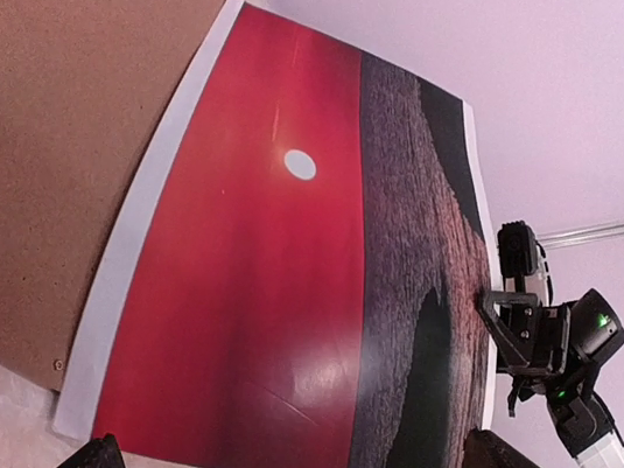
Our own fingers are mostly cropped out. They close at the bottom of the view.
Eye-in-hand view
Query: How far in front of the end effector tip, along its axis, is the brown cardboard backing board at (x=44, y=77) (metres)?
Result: 0.124
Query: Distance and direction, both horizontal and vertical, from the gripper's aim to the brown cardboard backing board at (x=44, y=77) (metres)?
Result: left by 0.118, up by 0.094
